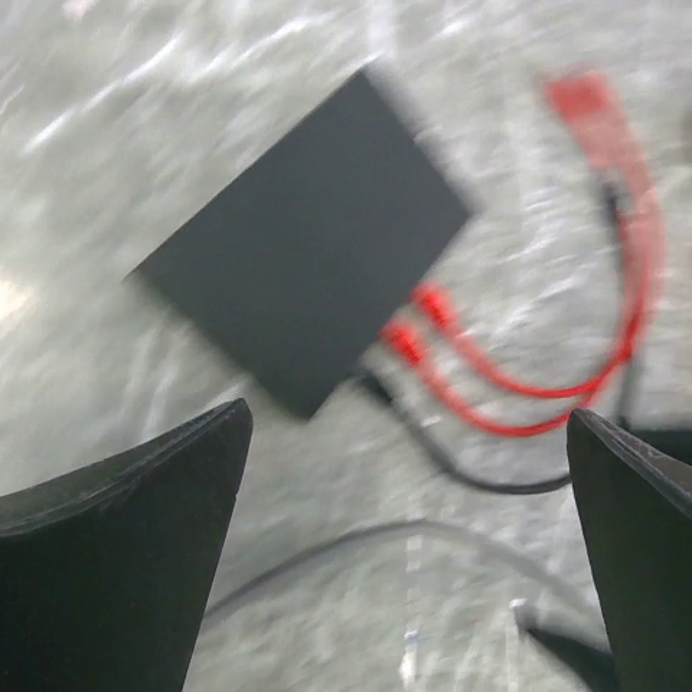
Input: How far the fingers are from the red plug seen at (x=400, y=335)?
[A] 16 centimetres
[B] 26 centimetres
Output: A
